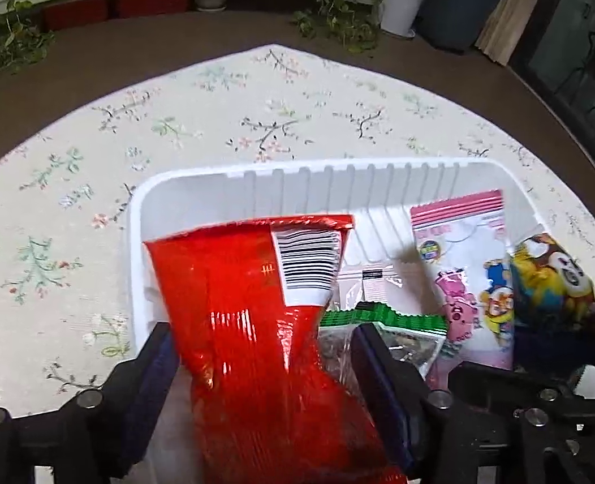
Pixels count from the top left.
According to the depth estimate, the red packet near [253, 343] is 113mm from the camera.
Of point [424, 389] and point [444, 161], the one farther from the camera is point [444, 161].
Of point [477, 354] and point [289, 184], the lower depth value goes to point [477, 354].
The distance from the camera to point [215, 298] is 120mm.
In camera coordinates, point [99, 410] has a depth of 65mm.
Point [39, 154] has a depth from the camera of 188mm.
